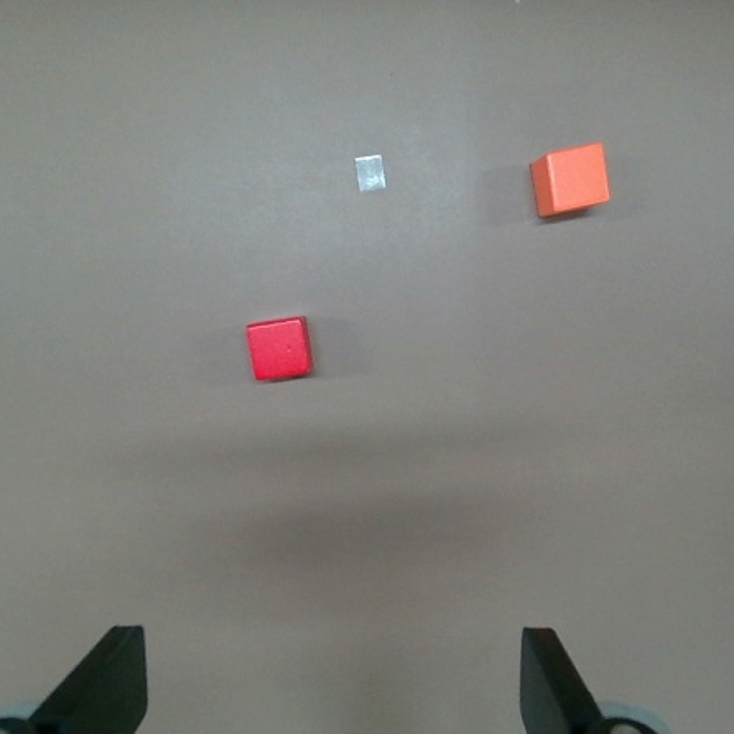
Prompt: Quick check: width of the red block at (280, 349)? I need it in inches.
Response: Approx. 2.0 inches

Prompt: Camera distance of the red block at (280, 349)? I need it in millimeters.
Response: Approx. 556 millimeters

